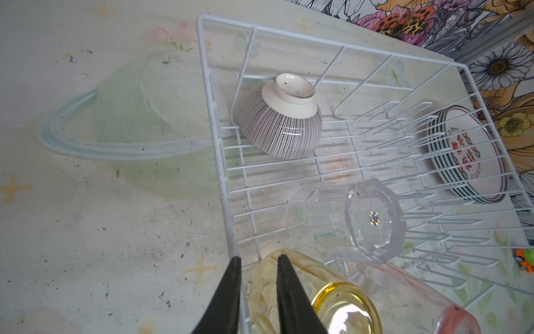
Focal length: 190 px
Question: Taking the bowl at [280, 120] as the fixed target, in which direction, right or left, must the rack at [375, 139] travel within the frame?
Answer: left

Question: Can you tell me whether moving the gripper 60 centimetres forward would leave its fingertips short of the rack at [375, 139]? Answer yes or no.
Answer: no

Question: Would carrying the rack at [375, 139] to the bowl at [280, 120] move it farther from the camera or closer to the camera?
Answer: closer

